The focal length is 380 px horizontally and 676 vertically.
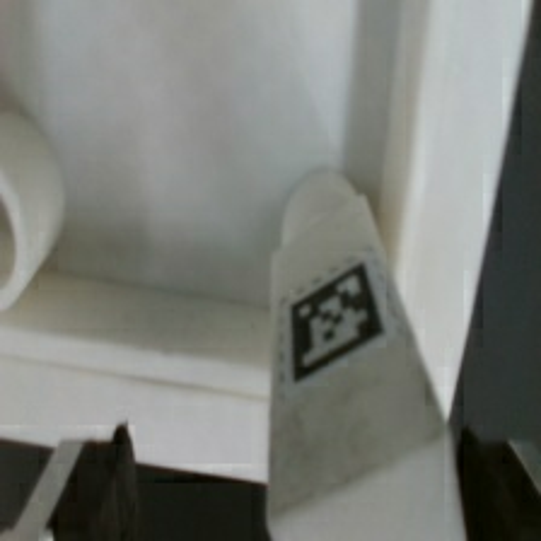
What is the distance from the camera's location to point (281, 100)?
0.138m

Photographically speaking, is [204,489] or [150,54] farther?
[204,489]

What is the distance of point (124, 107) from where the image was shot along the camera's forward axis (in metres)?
0.137

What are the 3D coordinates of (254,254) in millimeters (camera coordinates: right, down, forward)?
(-8, -3, 152)

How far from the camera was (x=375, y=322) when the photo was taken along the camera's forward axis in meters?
0.085

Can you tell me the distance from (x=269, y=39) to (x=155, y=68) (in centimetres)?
4.0

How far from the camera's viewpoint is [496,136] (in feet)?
0.378

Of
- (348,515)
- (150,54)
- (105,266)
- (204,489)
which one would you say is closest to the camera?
(348,515)

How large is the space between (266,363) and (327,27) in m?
0.070

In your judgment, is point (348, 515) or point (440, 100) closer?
point (348, 515)

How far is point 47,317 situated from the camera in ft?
0.453

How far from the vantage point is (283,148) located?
14.2cm

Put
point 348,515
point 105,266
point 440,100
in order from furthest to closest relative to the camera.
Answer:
point 105,266, point 440,100, point 348,515

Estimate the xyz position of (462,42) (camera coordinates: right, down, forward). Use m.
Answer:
(0.054, -0.036, 0.109)

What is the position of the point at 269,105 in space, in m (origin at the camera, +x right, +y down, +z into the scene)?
(-0.002, -0.033, 0.138)

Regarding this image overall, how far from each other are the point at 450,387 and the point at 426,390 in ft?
0.250

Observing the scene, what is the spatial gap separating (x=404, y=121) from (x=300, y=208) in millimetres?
39

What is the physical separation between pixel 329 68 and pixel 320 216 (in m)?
0.031

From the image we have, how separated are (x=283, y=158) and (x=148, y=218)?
54 mm

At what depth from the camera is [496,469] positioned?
0.074m

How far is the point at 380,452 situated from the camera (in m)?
0.066

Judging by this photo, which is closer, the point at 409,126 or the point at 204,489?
the point at 409,126

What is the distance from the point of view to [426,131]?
4.53 inches
